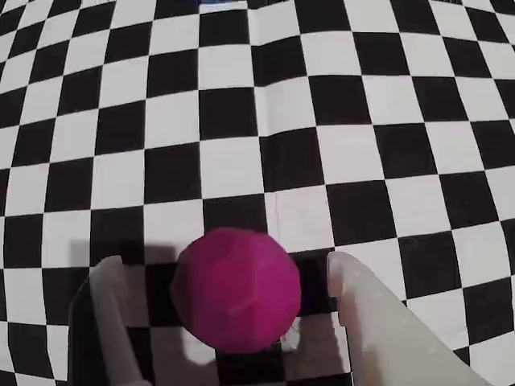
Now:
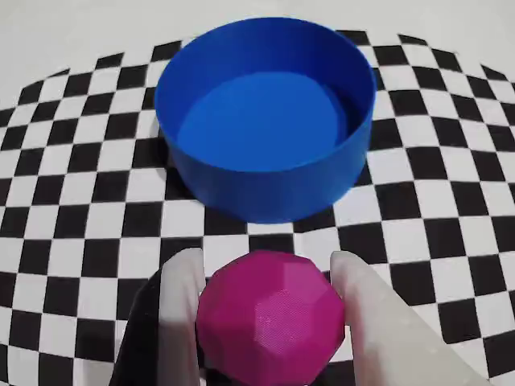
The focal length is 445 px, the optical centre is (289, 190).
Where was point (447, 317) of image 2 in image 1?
[425, 93]
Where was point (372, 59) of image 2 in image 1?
out of view
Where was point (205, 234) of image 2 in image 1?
[155, 19]
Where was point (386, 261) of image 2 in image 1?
[350, 31]
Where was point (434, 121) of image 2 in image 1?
out of view
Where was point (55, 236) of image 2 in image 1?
[9, 57]
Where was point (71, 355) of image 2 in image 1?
[9, 166]
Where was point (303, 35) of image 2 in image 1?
out of view
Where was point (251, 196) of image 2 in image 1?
out of view
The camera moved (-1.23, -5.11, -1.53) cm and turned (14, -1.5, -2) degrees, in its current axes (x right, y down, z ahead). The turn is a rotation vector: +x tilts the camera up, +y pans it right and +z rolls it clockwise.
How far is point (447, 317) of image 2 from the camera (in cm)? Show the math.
Match in image 1: (425, 93)
Lens distortion: too large to triangulate
Depth by eye ≈ 17.3 cm
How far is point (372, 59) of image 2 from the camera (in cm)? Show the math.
Match in image 1: out of view, so can't triangulate
Depth by eye ≈ 25.3 cm
